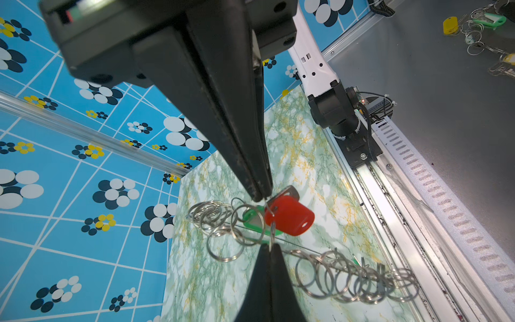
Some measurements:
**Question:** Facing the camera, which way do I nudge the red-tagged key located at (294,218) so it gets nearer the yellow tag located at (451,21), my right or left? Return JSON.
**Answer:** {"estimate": "left"}

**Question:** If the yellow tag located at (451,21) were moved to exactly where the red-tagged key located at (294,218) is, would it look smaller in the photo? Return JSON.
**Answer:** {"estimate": "no"}

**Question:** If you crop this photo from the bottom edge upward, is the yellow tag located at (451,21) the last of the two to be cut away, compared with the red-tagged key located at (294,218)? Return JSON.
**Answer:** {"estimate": "yes"}

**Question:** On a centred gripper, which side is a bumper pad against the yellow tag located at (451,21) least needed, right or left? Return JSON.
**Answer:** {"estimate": "left"}

